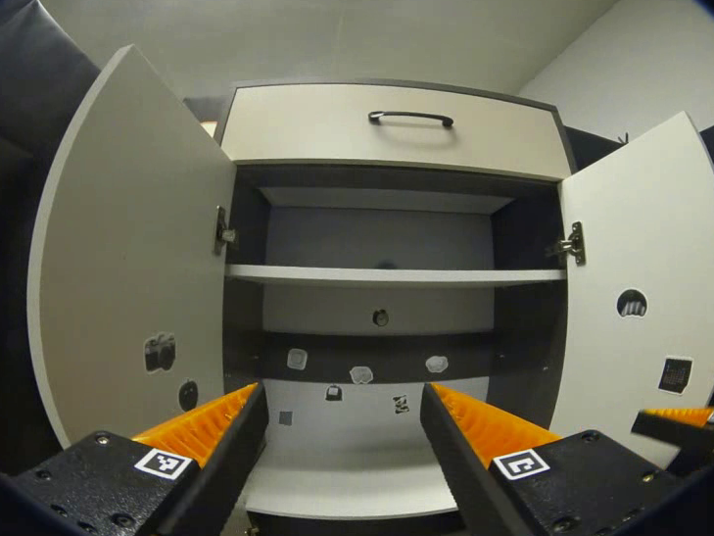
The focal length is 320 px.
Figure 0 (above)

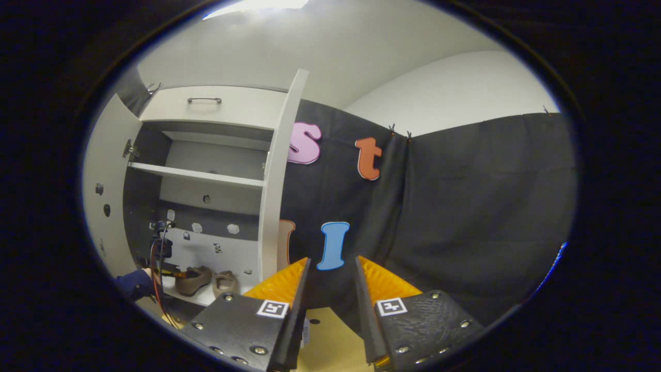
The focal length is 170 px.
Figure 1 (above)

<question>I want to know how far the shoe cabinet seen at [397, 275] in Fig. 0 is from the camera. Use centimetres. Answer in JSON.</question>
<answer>{"value_cm": 38.2}</answer>
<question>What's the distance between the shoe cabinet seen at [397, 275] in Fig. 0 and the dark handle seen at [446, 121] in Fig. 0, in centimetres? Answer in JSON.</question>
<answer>{"value_cm": 24.3}</answer>
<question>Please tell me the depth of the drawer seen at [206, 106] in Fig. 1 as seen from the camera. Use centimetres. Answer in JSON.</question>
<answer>{"value_cm": 29.8}</answer>
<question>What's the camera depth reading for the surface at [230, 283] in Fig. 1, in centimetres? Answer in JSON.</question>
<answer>{"value_cm": 41.8}</answer>
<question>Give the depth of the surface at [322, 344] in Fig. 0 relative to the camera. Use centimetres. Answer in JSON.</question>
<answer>{"value_cm": 63.1}</answer>
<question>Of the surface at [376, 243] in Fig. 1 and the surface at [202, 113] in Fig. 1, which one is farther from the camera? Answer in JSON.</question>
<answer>{"value": "surface at [376, 243] in Fig. 1"}</answer>
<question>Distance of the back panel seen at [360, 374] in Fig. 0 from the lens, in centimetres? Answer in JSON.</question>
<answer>{"value_cm": 62.6}</answer>
